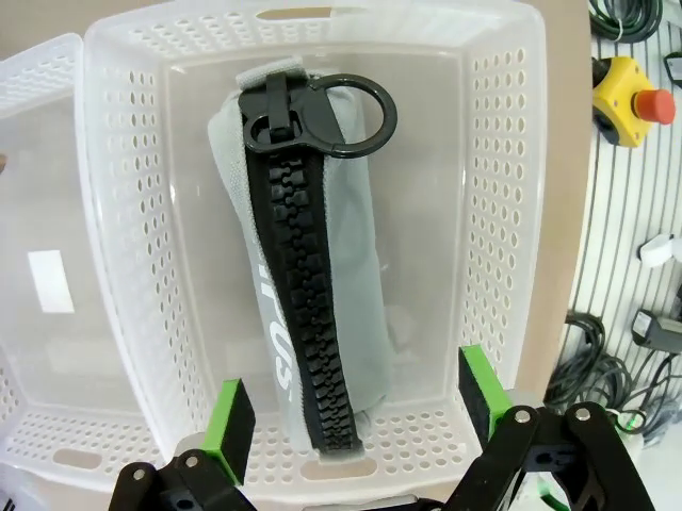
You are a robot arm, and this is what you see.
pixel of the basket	(501,212)
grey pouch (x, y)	(353,266)
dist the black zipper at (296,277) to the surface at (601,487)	12.1 centimetres
